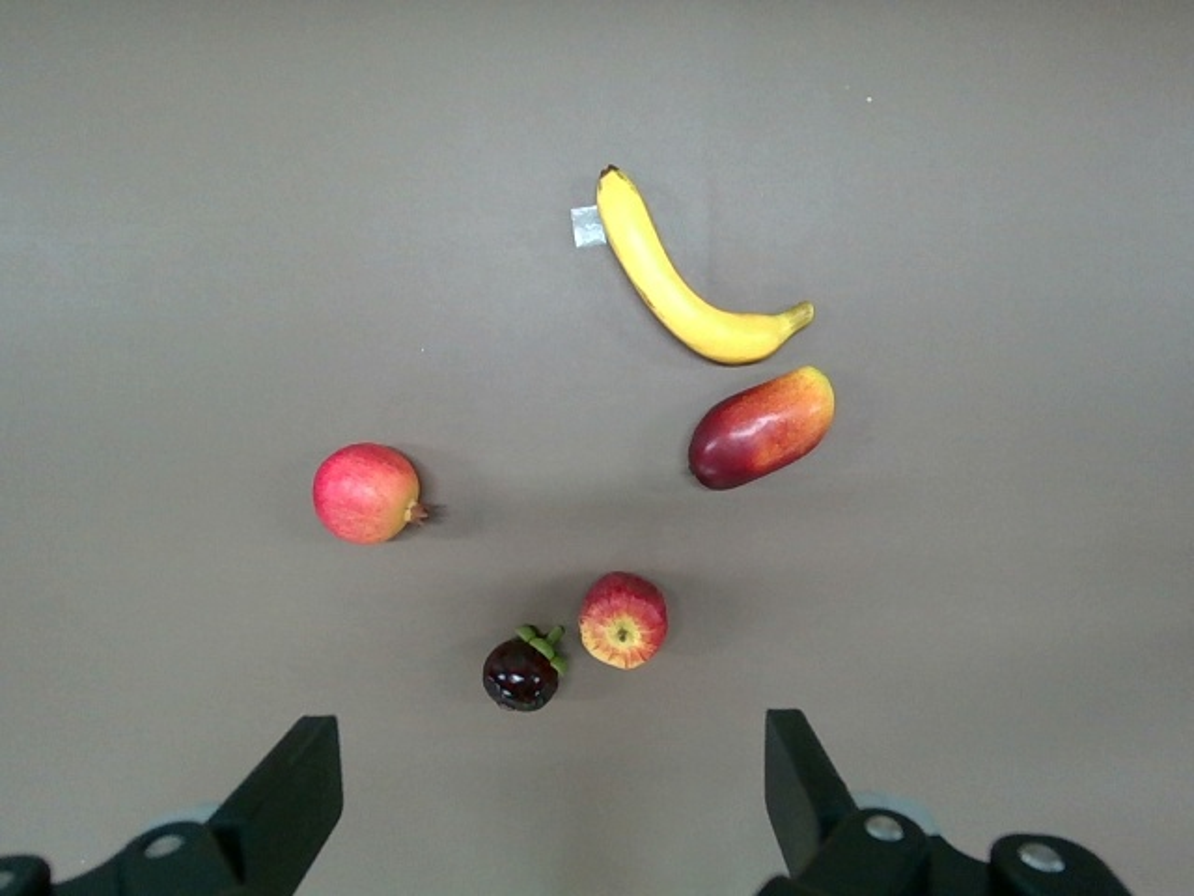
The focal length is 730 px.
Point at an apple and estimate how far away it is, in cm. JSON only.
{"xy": [625, 622], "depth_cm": 54.5}
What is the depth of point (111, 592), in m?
0.618
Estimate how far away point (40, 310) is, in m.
0.578
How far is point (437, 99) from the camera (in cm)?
54.2
